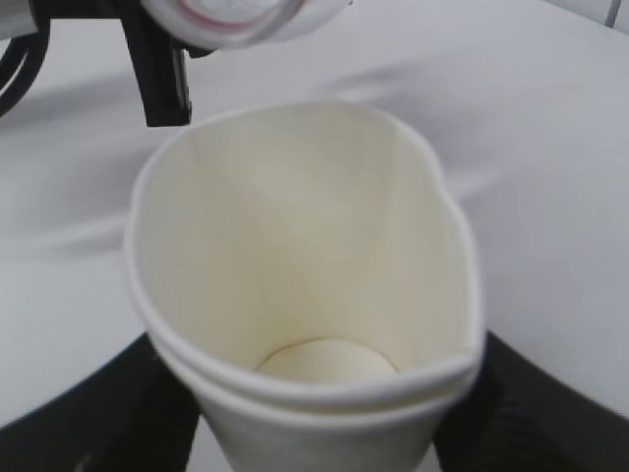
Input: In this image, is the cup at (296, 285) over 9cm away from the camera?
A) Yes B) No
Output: A
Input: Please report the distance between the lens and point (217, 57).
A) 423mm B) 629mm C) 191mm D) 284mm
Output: A
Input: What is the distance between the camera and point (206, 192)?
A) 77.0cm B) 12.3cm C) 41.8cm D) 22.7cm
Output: B
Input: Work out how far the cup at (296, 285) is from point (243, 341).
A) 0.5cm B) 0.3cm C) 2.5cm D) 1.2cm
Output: C
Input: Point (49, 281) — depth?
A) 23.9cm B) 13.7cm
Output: A
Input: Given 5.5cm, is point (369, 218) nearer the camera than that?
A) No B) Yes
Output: A
